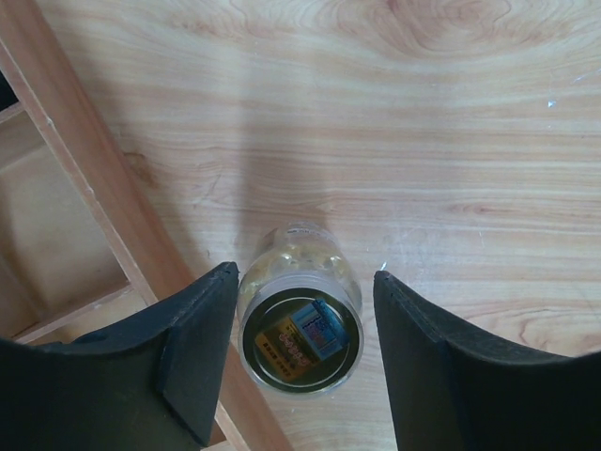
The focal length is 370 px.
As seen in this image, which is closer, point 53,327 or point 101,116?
point 53,327

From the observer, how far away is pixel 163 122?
0.640ft

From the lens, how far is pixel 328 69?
0.192 m

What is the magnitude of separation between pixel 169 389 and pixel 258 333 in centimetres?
4.1

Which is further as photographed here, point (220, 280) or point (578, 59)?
point (578, 59)

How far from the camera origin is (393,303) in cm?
11.1

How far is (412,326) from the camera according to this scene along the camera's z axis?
3.62 inches

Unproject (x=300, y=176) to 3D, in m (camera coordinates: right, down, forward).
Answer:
(-0.003, -0.029, 0.201)

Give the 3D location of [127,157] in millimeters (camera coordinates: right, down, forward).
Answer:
(-97, -39, 196)

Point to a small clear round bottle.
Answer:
(300, 318)

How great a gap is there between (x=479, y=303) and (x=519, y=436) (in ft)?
0.585

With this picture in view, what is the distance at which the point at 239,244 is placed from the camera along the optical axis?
206 millimetres

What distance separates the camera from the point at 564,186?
0.671 feet

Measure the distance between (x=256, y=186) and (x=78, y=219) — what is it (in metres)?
0.097

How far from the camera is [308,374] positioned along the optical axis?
0.389 ft

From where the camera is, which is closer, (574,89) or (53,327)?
(53,327)

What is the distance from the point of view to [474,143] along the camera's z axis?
20.0cm

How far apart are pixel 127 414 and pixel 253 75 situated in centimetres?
17.1
